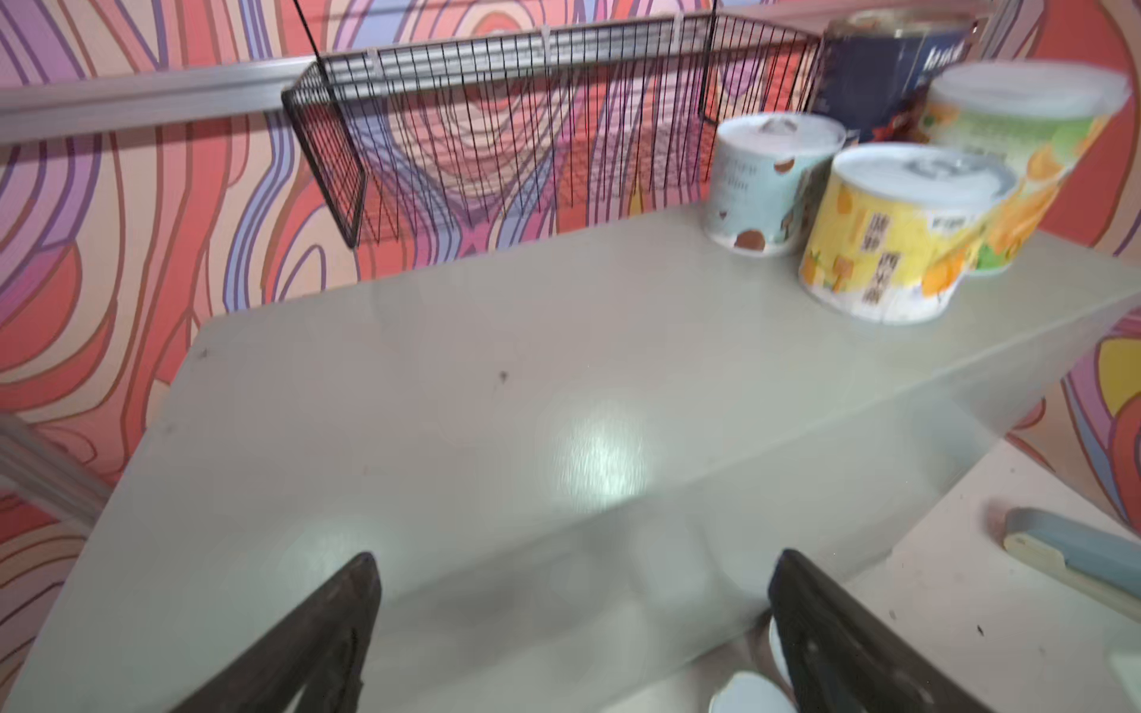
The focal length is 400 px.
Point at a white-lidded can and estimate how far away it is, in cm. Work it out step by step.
Location: (774, 154)
Edge pixels: (761, 256), (784, 112)
Size in the image = √((784 - 761)² + (256 - 112)²) = 146 px
Actual size ≈ 9.3 cm
Distance = focal length · actual size / size in the image = 400 · 9.3 / 146 = 25.5 cm
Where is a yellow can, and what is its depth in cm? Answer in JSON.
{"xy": [909, 206], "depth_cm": 17.8}
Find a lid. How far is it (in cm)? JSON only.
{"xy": [933, 176], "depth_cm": 19.2}
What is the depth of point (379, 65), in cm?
33.0
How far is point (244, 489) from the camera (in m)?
0.165
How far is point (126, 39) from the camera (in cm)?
31.2
